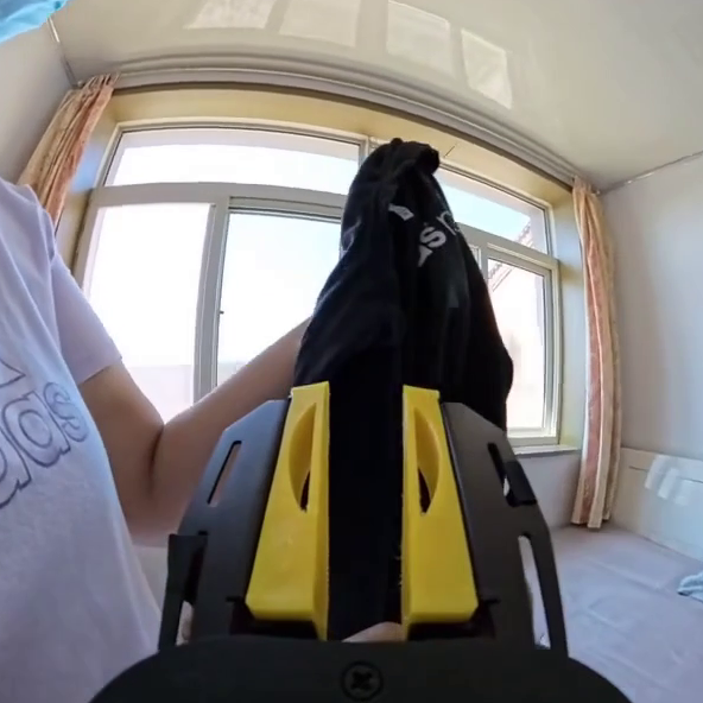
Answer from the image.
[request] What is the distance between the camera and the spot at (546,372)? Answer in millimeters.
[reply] 2178 mm from the camera.
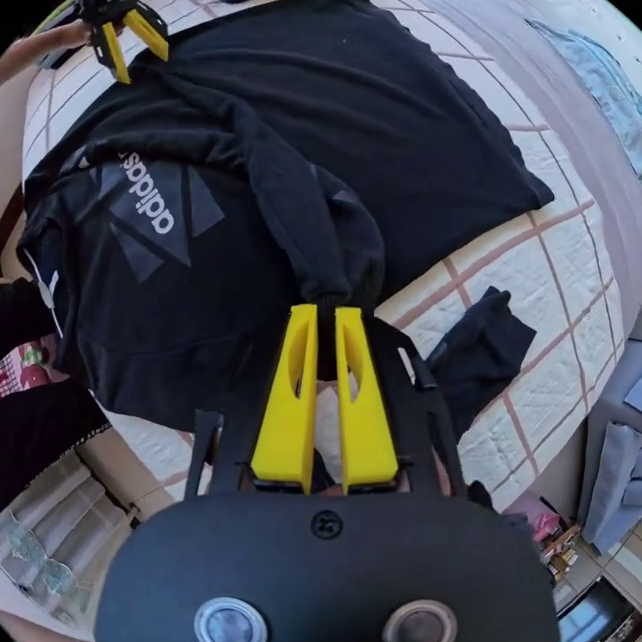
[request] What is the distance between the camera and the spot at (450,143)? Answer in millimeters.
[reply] 246 mm from the camera.
